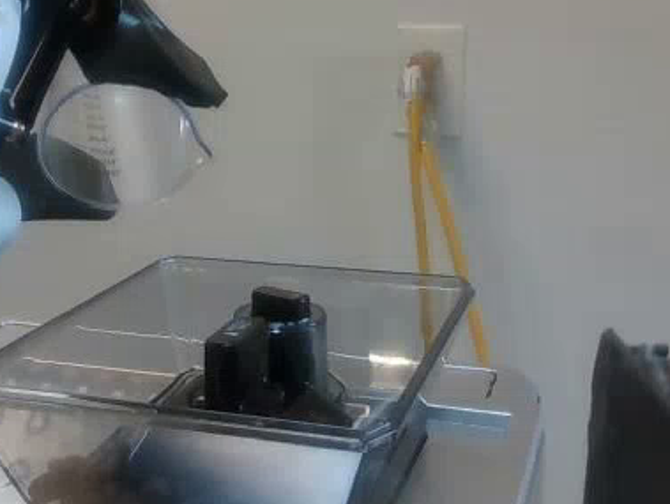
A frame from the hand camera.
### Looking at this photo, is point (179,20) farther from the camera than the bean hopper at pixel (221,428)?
Yes

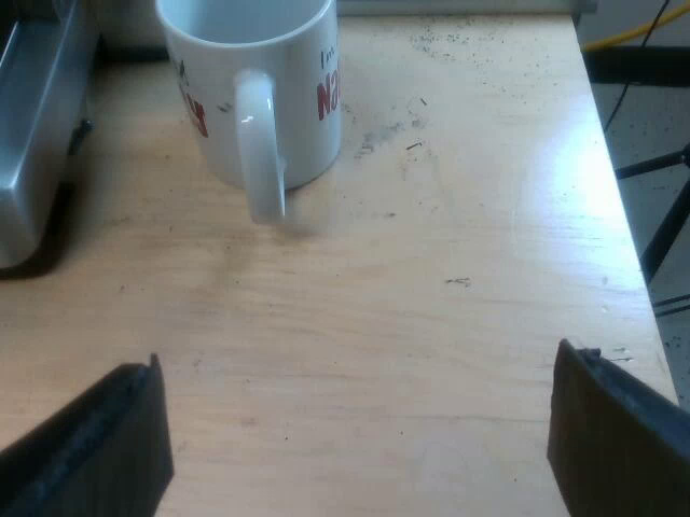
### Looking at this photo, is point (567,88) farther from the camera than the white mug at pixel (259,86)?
Yes

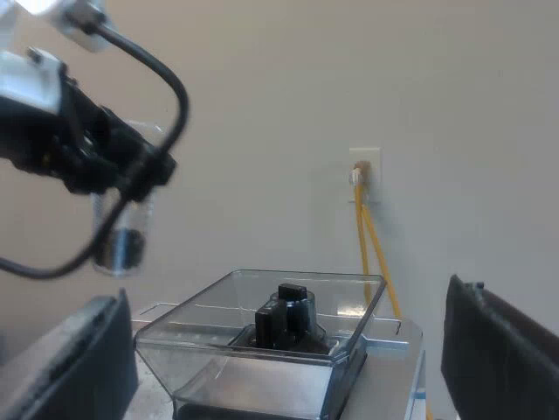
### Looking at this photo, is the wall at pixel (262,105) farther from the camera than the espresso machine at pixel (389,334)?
Yes

